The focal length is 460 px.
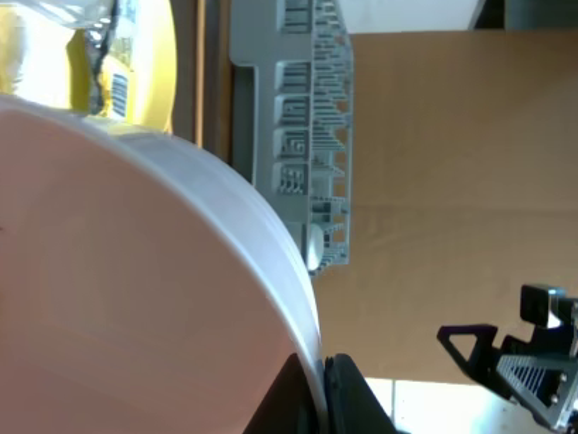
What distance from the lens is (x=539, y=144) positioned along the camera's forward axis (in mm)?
987

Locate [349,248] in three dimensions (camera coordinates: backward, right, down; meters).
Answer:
(-1.086, 0.145, 0.073)

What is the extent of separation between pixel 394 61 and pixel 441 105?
0.496 feet

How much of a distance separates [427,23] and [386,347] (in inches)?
29.44

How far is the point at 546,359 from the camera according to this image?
0.410 metres

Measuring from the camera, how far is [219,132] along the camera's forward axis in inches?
20.65

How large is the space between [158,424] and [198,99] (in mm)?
370

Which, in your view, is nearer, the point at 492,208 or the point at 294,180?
the point at 294,180

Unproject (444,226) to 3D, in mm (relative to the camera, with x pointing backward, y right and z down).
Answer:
(-1036, 357, 23)

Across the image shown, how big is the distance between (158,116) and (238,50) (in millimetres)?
226

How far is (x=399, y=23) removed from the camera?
1.021m

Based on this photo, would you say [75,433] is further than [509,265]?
No

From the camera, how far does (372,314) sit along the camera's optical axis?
42.31 inches

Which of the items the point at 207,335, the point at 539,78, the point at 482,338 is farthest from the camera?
the point at 539,78

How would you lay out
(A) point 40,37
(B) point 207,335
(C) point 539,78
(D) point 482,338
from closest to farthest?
(B) point 207,335 → (A) point 40,37 → (D) point 482,338 → (C) point 539,78

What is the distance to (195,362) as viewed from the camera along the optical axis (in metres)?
0.125

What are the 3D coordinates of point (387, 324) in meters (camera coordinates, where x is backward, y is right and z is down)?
(-1.066, 0.233, 0.251)

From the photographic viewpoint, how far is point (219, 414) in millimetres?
128

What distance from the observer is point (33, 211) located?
0.121 m

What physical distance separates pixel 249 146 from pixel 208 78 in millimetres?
101

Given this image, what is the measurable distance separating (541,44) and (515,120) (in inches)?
7.04

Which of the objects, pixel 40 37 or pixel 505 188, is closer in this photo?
pixel 40 37

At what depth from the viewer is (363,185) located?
1.080m
